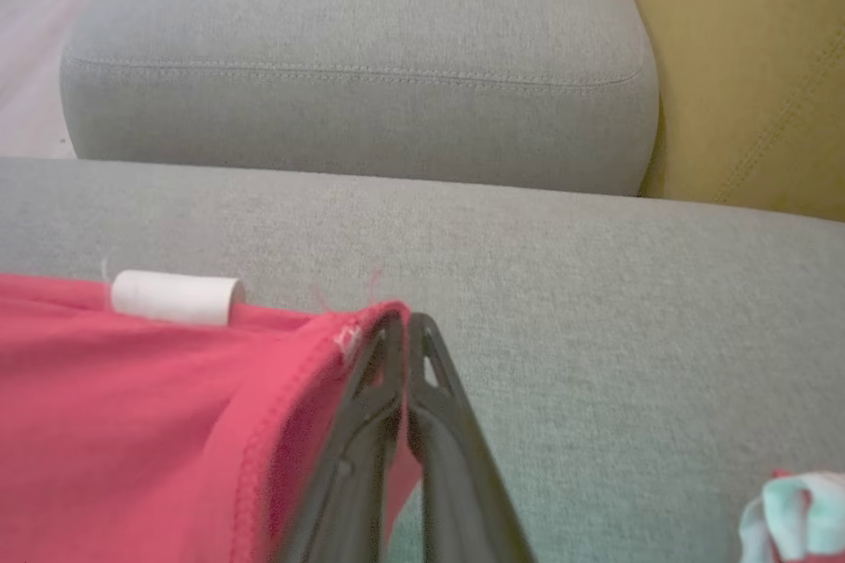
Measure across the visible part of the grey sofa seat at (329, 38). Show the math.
Actual span ~ 50.6 cm
Endpoints: (77, 22), (652, 60)
Apparent span = sqrt((652 - 77)**2 + (60 - 22)**2) = 576 px
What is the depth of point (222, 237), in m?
0.22
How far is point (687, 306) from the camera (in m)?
0.20
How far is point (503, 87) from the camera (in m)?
0.37
